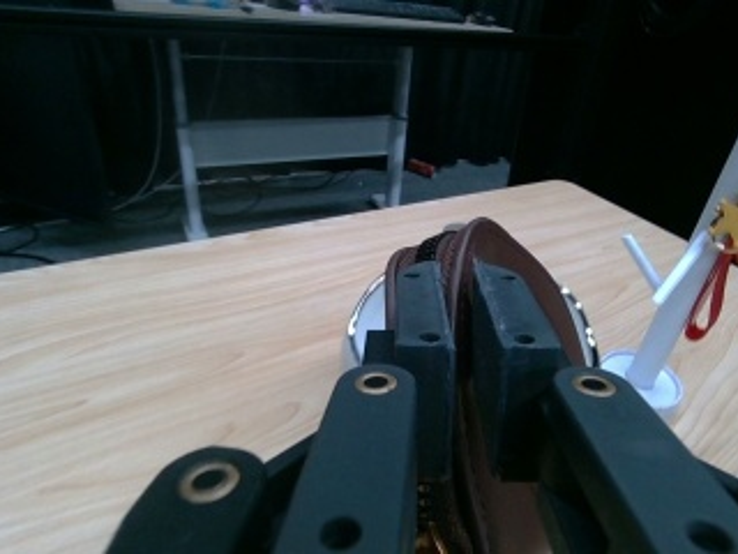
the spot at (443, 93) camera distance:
2.2 metres
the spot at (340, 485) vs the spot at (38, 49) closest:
The spot at (340, 485)
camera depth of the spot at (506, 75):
2.3 metres
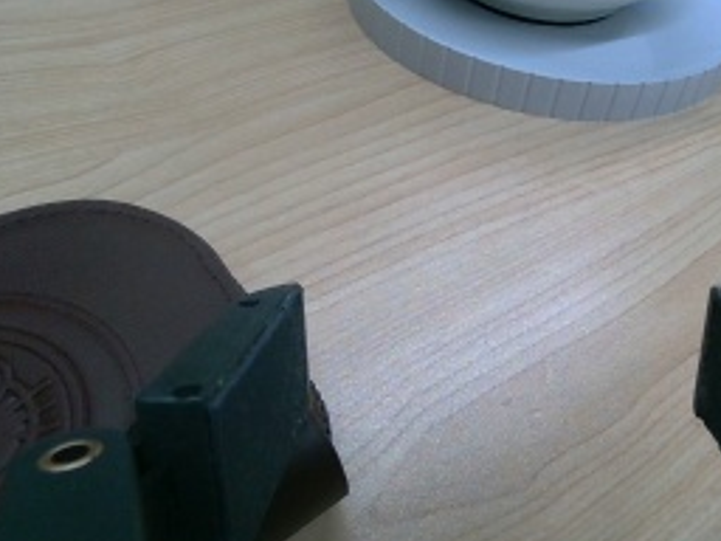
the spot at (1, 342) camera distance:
0.1 metres
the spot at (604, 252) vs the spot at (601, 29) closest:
The spot at (604, 252)
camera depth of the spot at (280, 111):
0.2 metres
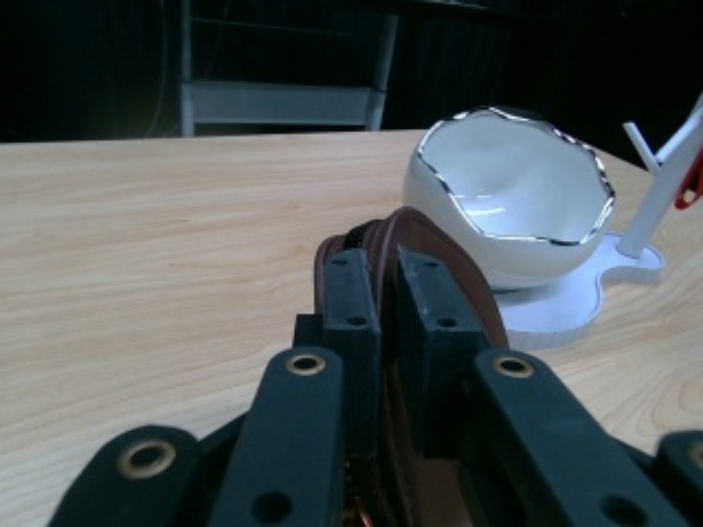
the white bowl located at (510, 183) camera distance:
0.4 metres
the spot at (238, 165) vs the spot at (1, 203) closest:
The spot at (1, 203)
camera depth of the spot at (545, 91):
1.5 metres
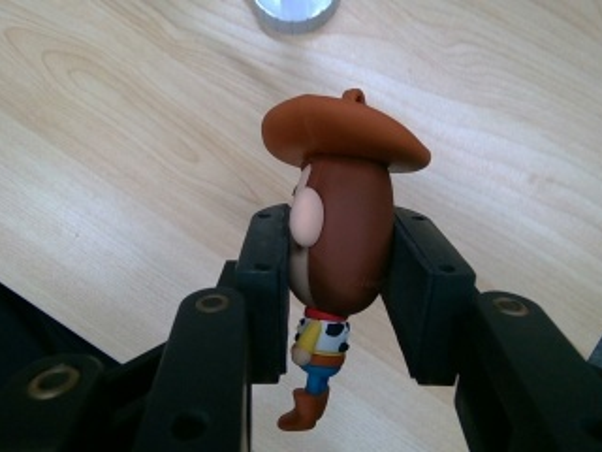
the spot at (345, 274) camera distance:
0.1 metres
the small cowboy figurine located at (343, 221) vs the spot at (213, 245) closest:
The small cowboy figurine located at (343, 221)
